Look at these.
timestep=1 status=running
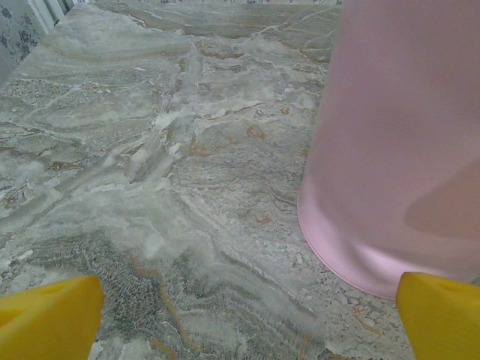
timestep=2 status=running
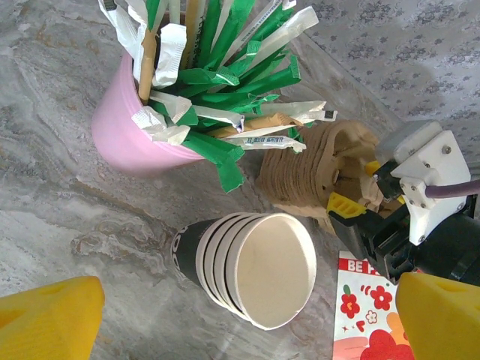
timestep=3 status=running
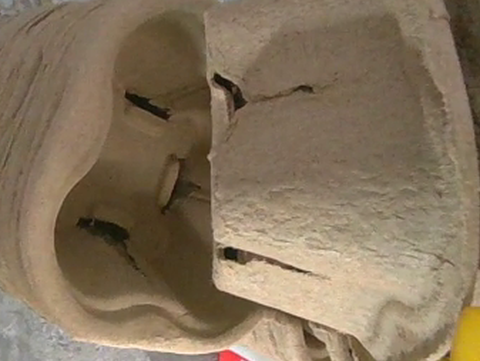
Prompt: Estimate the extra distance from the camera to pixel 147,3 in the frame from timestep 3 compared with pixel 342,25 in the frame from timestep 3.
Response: 3.2 centimeters, approximately.

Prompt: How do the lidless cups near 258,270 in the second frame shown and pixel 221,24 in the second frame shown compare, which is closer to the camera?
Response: Going with pixel 221,24 in the second frame shown.

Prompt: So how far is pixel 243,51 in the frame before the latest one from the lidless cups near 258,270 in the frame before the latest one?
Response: Around 20.7 centimeters.

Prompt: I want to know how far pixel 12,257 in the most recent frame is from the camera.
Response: Maybe 14.1 centimeters.

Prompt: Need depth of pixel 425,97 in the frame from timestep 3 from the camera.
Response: Approximately 10.4 centimeters.

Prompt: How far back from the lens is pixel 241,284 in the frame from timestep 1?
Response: About 15.5 centimeters from the camera.

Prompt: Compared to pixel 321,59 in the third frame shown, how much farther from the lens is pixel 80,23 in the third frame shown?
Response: Something like 3.0 centimeters.

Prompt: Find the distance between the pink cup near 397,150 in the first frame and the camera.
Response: Around 8.6 centimeters.

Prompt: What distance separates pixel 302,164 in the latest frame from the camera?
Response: Roughly 11.8 centimeters from the viewpoint.

